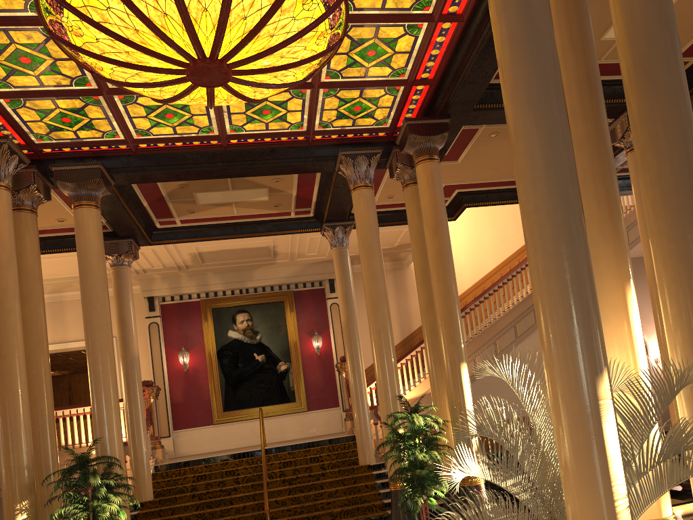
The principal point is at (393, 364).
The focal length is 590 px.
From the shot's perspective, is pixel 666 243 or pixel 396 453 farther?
pixel 396 453

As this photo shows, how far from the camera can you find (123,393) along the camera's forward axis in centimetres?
1104

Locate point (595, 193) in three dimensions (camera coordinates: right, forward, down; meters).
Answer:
(1.46, 4.28, -1.24)

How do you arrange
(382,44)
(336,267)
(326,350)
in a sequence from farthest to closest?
(326,350), (336,267), (382,44)

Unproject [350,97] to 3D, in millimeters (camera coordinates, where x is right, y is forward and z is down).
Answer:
(-625, 7933, -3599)

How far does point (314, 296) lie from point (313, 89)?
9483mm

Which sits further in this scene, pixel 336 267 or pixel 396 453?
pixel 336 267

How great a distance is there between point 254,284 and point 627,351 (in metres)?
13.3

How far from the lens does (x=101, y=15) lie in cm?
528

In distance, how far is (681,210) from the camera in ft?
11.3

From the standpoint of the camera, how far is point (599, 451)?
10.4ft

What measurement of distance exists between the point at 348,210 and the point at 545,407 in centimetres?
855

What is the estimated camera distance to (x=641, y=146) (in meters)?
3.60

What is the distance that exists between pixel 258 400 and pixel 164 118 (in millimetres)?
9474

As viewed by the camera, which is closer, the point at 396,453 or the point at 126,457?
the point at 396,453

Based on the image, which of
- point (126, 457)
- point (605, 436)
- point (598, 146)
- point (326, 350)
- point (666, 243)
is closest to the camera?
point (605, 436)

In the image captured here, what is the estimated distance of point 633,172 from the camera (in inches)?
357

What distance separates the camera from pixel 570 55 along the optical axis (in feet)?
14.3

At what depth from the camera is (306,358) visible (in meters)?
16.6

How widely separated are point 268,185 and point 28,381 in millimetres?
5023

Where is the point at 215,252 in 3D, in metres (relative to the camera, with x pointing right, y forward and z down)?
(-4.33, 14.23, -2.71)

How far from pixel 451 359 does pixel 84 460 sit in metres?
4.81

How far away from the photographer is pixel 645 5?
139 inches
